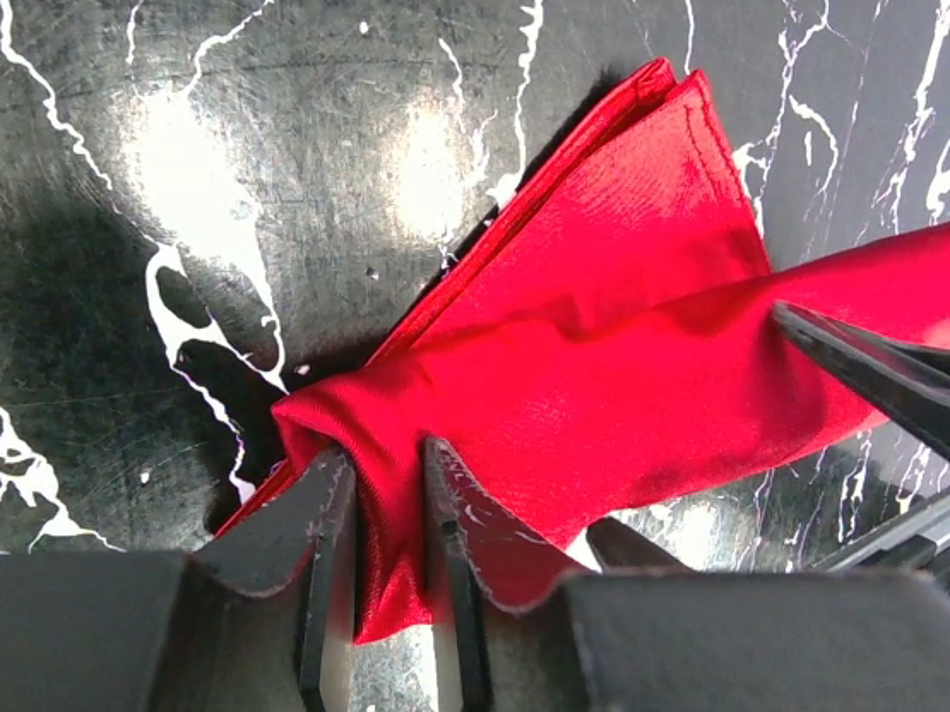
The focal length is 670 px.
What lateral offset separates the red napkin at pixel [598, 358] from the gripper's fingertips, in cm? right by 4.8 centimeters
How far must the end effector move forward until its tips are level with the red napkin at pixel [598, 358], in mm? 23 millimeters
